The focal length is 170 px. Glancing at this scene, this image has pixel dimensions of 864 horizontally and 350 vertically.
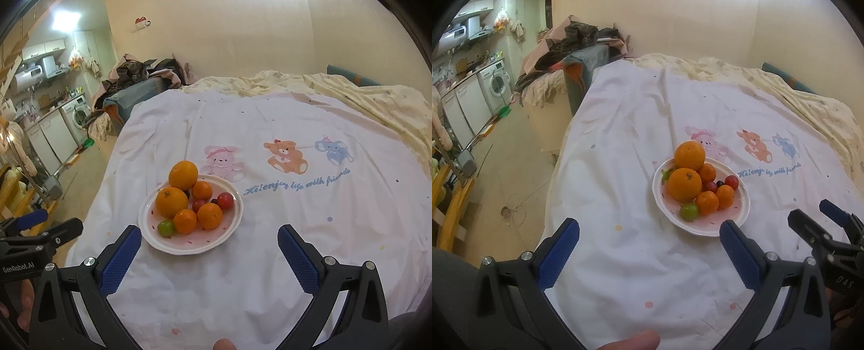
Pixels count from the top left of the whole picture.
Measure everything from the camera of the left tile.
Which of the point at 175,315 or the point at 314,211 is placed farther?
the point at 314,211

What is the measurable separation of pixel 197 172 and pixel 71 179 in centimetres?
190.7

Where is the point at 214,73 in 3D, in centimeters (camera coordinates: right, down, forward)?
(4.6, -100.2, 135.4)

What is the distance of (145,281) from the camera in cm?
21.5

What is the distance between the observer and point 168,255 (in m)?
0.253

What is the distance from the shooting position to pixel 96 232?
0.896ft

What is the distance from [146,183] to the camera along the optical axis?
0.382 m

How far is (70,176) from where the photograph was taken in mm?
1505

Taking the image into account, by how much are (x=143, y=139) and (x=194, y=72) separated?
1.169 metres

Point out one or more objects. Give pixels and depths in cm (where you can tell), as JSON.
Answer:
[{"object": "white plate", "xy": [231, 229], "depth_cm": 25.7}, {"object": "cream quilt", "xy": [364, 99]}, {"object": "cloth", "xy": [296, 215], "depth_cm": 26.9}]

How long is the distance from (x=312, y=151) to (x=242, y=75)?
1372 millimetres

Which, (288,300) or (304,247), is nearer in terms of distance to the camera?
(304,247)

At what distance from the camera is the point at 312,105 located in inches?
24.89

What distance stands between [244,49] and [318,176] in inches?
59.42

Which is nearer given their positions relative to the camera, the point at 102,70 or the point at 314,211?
the point at 314,211

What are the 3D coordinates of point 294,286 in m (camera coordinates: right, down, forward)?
(0.118, 0.148, 0.173)

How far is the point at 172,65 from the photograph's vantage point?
1.111m

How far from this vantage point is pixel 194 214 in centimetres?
28.0
